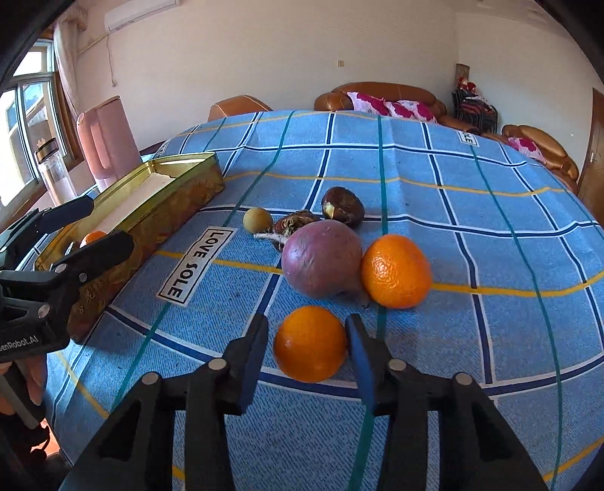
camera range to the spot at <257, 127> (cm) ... 36.8
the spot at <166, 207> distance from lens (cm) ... 21.4
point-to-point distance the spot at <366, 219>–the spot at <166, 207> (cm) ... 20.8
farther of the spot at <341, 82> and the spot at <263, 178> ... spot at <341, 82>
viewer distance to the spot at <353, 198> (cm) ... 20.0
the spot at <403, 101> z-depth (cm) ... 213.9
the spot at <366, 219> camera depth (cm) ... 21.4
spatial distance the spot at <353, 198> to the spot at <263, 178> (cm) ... 14.0
